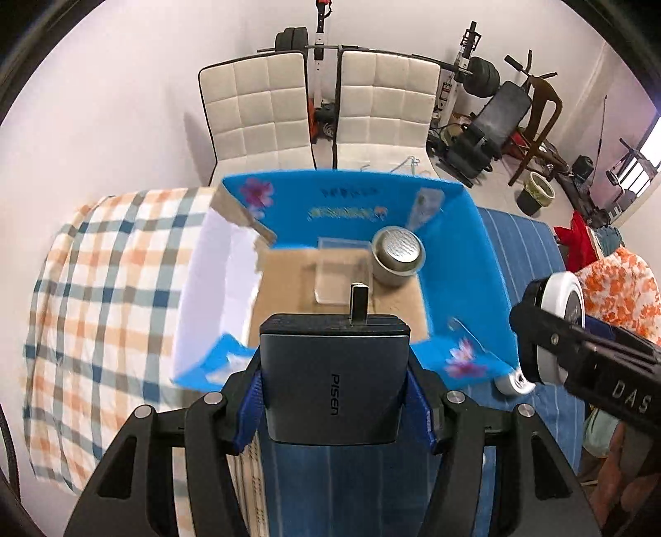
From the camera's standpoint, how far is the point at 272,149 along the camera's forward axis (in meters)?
0.92

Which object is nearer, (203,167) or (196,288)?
(196,288)

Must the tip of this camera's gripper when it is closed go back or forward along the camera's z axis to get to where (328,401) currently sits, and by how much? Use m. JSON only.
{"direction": "back", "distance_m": 0.042}

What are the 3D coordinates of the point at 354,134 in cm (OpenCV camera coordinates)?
(9.1, -60.6, 90.4)

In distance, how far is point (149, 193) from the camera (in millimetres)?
415

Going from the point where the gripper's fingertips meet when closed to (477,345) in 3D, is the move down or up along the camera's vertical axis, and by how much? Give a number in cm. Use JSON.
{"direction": "down", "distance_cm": 3.6}

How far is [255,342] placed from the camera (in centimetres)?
30.1

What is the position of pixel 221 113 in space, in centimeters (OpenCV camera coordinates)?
(-42.4, -64.7, 74.0)

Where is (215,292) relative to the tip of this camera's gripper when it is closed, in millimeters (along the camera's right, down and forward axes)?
(-136, -24, 143)

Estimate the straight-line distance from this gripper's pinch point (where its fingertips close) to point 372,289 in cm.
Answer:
21.4

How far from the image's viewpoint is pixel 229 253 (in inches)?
12.00

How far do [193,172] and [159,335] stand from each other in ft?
3.25

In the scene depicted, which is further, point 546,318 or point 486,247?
point 486,247

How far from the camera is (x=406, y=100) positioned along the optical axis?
30.06 inches

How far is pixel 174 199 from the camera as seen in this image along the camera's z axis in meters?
0.41

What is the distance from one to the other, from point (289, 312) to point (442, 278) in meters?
0.21

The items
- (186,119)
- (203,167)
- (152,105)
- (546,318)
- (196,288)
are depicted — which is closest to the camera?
(546,318)

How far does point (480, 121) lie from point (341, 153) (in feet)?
3.80

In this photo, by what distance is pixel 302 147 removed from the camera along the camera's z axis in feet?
3.06

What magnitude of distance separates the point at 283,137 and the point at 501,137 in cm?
142.6

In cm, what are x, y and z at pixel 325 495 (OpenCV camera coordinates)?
(-0.8, 26.0, 22.8)

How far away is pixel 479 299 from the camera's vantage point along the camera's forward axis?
0.26 metres

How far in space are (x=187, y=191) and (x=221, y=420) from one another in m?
0.48

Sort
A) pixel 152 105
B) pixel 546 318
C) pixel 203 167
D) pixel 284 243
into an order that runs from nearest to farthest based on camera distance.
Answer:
pixel 546 318
pixel 284 243
pixel 152 105
pixel 203 167

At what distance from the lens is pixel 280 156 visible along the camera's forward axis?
2.985 feet

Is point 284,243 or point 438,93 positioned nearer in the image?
point 284,243

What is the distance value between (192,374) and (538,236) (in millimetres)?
644
